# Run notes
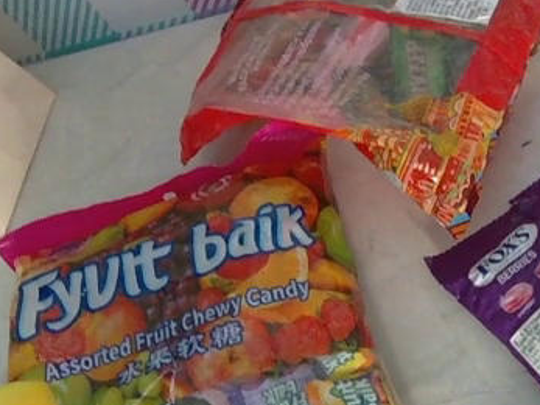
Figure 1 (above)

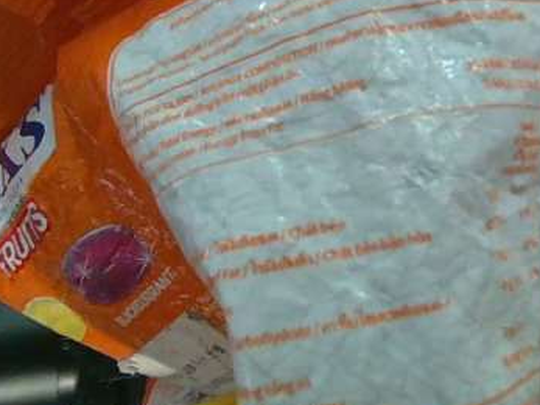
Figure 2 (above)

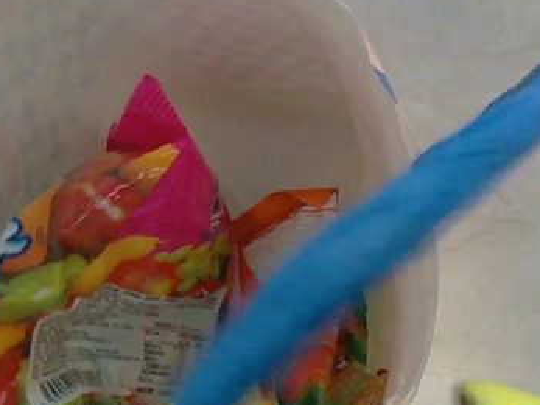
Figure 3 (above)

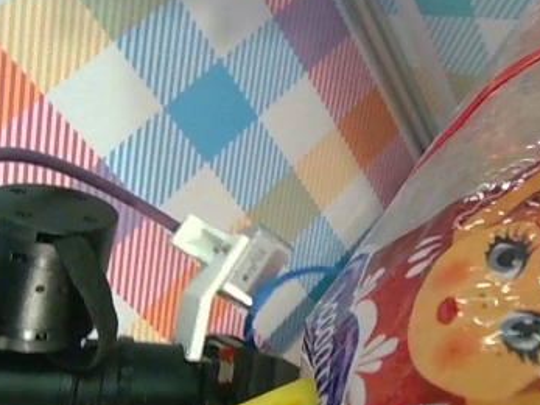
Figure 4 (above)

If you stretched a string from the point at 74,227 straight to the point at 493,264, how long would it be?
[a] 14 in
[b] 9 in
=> b
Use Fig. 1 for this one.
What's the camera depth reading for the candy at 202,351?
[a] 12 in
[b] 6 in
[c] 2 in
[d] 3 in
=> a
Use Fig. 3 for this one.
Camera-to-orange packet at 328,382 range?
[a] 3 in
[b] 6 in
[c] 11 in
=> c
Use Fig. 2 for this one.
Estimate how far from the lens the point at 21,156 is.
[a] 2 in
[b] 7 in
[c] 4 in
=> c
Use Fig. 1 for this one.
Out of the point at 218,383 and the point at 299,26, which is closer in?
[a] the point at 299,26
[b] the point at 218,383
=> b
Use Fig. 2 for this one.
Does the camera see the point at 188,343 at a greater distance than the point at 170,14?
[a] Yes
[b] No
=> a
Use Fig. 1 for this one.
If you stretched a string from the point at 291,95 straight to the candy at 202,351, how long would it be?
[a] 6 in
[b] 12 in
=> a
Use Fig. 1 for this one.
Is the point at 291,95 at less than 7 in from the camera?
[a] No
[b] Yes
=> a
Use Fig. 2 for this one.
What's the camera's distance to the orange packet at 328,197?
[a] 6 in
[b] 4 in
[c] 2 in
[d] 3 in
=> c
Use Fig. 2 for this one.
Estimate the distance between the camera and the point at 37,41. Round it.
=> 3 in
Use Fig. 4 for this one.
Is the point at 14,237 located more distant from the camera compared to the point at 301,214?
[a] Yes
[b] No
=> b
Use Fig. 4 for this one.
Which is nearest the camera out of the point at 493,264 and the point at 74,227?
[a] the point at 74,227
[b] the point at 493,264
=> b
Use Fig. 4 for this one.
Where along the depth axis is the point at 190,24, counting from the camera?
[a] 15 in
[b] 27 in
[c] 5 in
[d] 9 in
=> b
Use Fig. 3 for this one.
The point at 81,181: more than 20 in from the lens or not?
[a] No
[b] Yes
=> a
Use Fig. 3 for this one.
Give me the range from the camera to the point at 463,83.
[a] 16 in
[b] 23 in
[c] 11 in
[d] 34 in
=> a
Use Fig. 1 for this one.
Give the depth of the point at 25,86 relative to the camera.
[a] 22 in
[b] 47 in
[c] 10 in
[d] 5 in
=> a
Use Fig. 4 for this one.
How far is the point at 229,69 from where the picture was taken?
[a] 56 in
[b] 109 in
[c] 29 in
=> c
